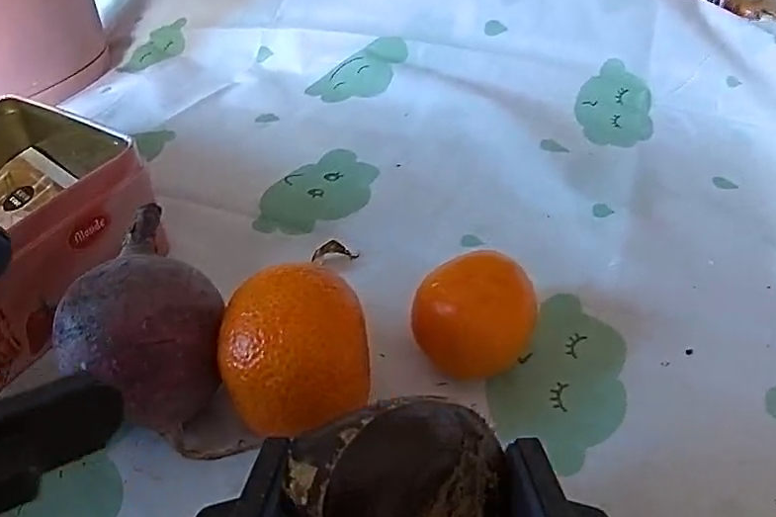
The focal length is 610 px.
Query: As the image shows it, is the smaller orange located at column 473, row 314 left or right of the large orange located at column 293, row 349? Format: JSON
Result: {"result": "right"}
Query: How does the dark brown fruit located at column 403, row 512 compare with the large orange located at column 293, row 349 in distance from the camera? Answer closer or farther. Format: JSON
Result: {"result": "closer"}
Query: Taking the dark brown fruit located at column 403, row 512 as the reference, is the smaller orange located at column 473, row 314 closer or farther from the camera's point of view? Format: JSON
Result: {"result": "farther"}
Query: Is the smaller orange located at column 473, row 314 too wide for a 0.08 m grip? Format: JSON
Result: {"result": false}
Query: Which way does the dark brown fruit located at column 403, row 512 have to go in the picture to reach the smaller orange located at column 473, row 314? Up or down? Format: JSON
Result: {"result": "up"}
